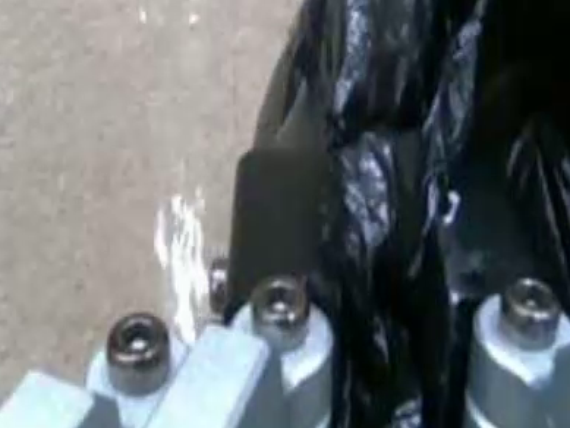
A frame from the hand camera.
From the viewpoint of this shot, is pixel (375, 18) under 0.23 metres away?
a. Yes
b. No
a

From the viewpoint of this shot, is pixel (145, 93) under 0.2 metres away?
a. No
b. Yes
a

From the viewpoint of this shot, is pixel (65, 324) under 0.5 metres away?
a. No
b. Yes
b

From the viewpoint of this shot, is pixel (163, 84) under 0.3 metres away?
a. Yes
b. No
b

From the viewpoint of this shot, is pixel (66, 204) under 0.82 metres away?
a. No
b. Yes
b

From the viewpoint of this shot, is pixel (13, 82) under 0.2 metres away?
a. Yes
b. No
b

